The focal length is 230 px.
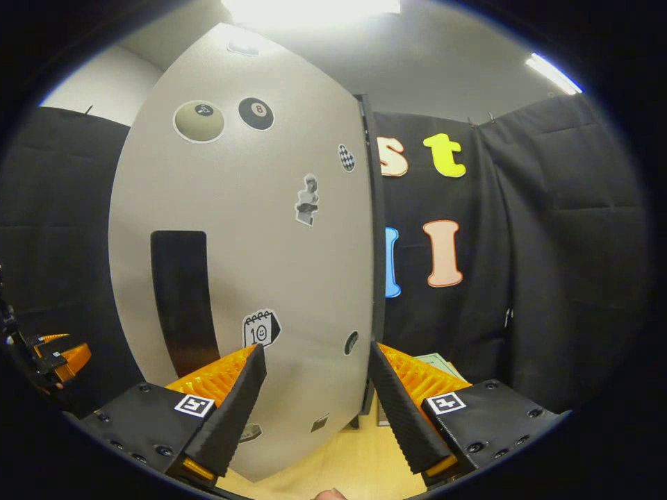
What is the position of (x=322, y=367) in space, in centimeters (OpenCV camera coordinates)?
(-1.1, 16.5, 24.1)

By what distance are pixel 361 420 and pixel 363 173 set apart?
2.255ft

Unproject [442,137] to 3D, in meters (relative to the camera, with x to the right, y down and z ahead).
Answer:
(0.544, -0.623, 0.864)

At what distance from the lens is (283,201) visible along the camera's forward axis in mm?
189

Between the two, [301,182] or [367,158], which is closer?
[301,182]

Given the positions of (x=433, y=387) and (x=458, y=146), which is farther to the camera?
(x=458, y=146)

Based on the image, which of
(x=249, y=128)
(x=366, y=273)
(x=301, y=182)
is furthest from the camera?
(x=366, y=273)

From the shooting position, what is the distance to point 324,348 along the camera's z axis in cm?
24.3

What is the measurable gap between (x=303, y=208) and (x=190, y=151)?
4.90 inches

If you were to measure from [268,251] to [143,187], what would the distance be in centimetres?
11.2

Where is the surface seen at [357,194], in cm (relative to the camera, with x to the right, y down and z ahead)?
(3.6, -9.3, 31.7)

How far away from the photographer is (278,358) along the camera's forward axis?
0.179 meters

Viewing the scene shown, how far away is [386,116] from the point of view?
0.891 m

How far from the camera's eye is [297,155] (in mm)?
204

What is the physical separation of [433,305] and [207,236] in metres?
0.883

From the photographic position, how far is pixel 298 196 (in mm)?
207

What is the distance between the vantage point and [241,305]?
0.489ft

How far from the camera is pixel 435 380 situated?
8.3cm

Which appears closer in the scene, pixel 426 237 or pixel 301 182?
pixel 301 182

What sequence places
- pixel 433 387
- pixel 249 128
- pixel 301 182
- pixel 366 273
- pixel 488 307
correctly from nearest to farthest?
pixel 433 387 → pixel 249 128 → pixel 301 182 → pixel 366 273 → pixel 488 307

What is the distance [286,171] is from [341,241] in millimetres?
121

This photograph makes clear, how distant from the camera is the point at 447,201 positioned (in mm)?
837
